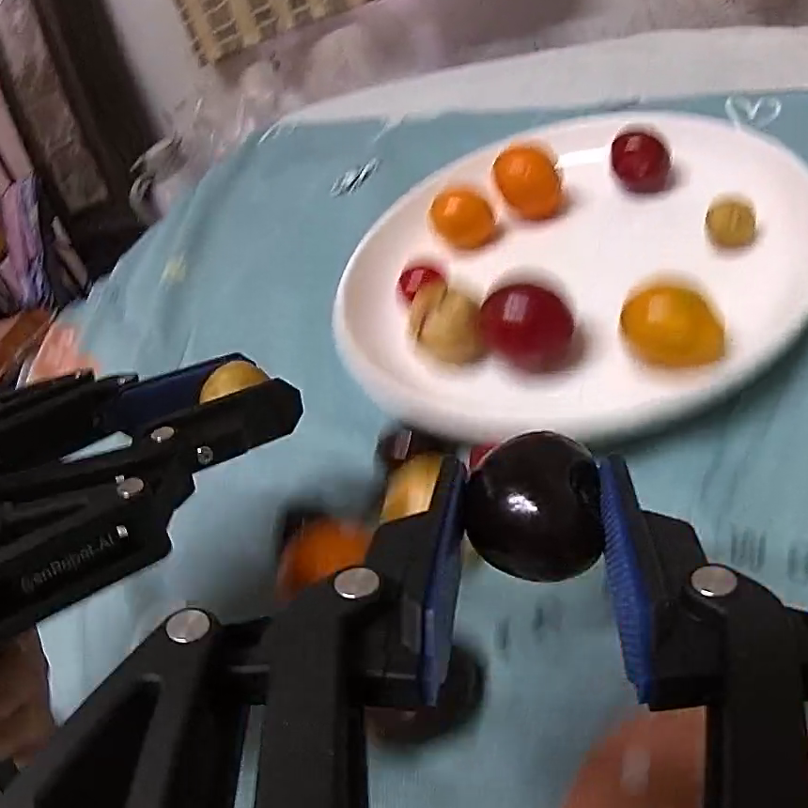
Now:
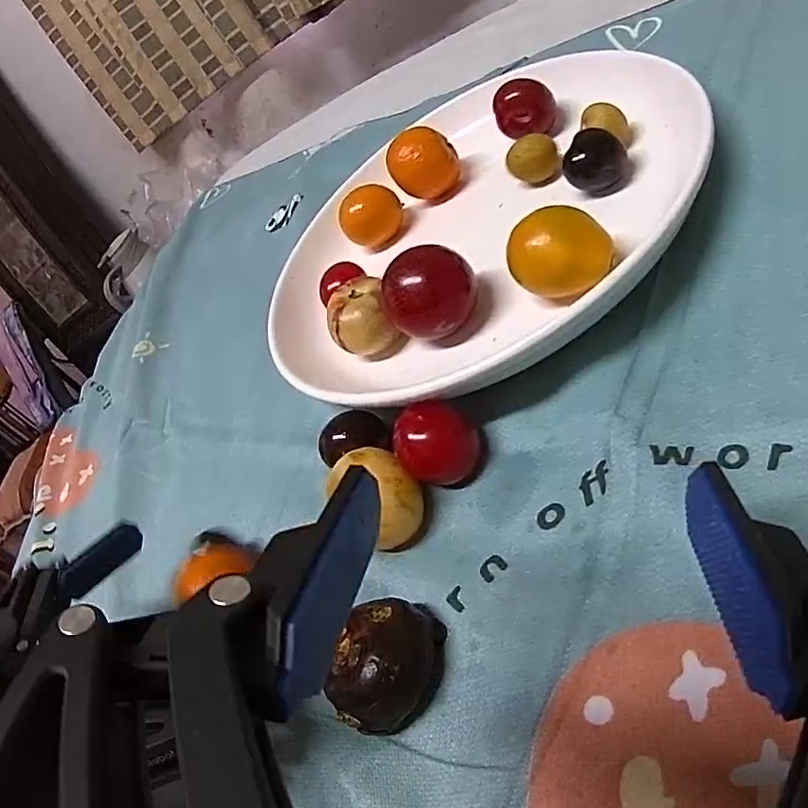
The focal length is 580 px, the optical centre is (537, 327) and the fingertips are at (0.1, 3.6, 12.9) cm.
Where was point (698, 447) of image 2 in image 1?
[772, 542]
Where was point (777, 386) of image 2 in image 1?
out of view
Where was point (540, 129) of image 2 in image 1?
[651, 182]
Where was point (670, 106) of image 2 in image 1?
[795, 211]
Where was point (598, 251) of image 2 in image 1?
[711, 339]
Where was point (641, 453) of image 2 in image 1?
[719, 537]
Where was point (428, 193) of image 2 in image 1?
[526, 213]
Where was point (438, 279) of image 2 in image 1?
[541, 315]
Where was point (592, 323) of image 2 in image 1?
[696, 408]
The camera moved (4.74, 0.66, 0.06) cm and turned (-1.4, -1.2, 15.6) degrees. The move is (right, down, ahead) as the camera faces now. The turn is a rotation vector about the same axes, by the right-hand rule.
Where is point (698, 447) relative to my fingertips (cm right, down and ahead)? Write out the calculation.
Same point in image 1: (772, 542)
Lens distortion: too large to triangulate
Depth ≈ 17.0 cm
Right of the camera ≈ 4.9 cm
Down from the camera ≈ 3.7 cm
Offset = (right, down, depth) − fingertips = (4.9, 3.7, 17.0) − (0.1, 3.6, 12.9) = (4.8, 0.1, 4.1) cm
Would closing now pinch that exact spot? no
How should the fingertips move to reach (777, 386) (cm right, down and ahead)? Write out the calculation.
Same point in image 1: out of view, so can't triangulate
Depth ≈ 16.9 cm
Right of the camera ≈ 7.5 cm
Down from the camera ≈ 1.9 cm
Offset = (right, down, depth) − fingertips = (7.5, 1.9, 16.9) − (0.1, 3.6, 12.9) = (7.4, -1.7, 4.0) cm
Would closing now pinch that exact spot? no
